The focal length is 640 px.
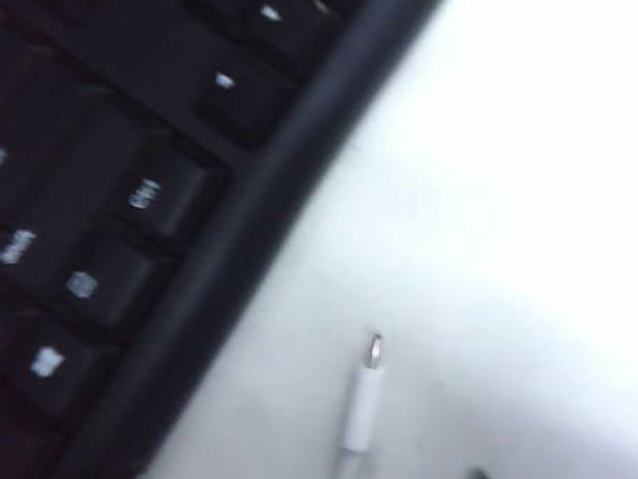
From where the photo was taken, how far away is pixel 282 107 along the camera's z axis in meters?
0.151

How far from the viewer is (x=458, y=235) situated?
5.79 inches

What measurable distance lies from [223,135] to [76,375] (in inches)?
2.60

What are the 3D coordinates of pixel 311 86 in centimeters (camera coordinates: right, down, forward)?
(-0.2, -3.6, 15.1)

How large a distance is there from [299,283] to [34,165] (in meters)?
0.071

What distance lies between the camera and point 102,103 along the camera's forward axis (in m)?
0.160

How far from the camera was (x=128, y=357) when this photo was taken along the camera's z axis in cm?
15.5

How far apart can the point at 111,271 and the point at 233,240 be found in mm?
29

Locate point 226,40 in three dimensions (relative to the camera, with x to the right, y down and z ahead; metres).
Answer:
(-0.022, -0.048, 0.155)

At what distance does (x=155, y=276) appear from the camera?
0.505 ft

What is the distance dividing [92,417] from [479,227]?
0.102m

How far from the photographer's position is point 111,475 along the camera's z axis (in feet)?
0.522

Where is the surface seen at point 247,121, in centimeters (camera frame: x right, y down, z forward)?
(-1.7, -2.8, 15.1)

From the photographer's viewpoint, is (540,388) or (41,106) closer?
(540,388)

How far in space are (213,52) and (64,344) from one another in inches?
3.07

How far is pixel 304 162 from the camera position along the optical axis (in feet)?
0.503

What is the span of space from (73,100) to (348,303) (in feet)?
0.274

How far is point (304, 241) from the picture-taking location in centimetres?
16.0

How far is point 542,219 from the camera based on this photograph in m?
0.141
